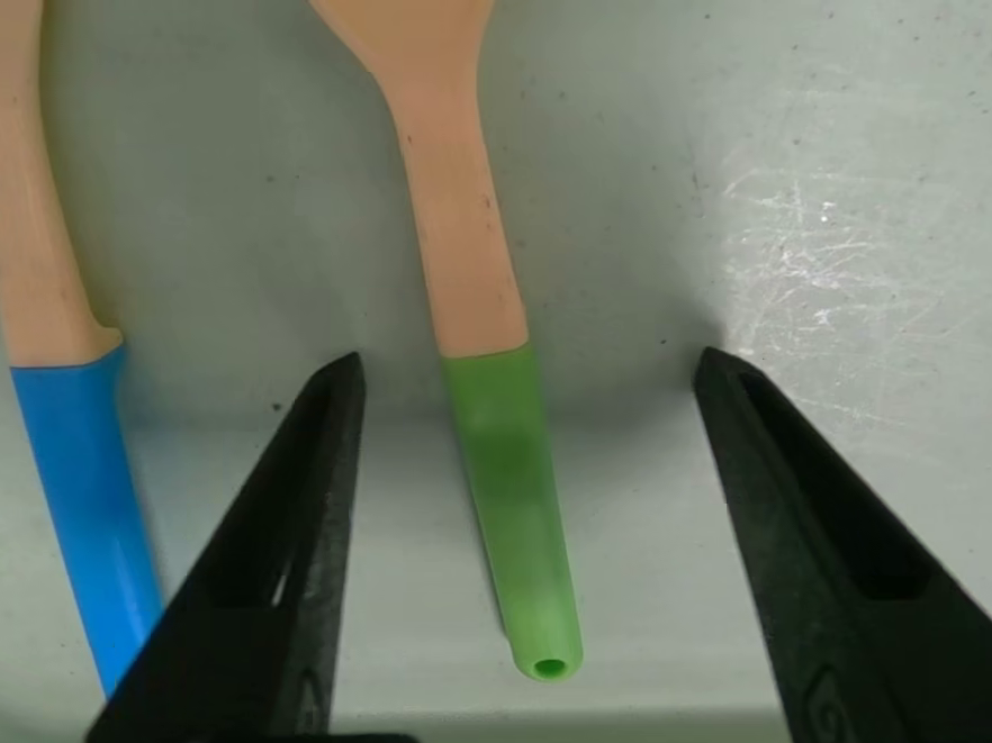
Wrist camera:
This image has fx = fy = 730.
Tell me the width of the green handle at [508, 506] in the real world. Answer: Around 1.4 centimeters, I'd say.
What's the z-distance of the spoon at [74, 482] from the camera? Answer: It's 11.4 centimeters away.
